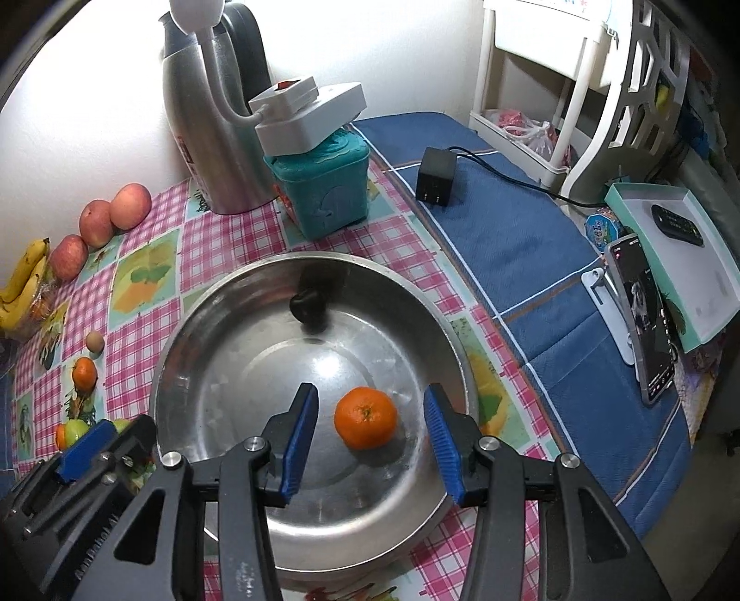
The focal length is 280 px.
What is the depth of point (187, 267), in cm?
25.8
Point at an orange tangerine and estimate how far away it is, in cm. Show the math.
Position in the image: (366, 417)
Opposite edges: (347, 392), (384, 445)
Apparent size = sqrt((384 - 347)^2 + (445 - 392)^2) = 65 px
True size ≈ 4.0 cm
Depth = focal length * true size / apparent size = 280 * 4.0 / 65 = 17.2 cm
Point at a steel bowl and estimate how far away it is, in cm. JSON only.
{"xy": [186, 370], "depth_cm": 19.1}
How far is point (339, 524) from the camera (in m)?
0.15
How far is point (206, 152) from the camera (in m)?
0.22
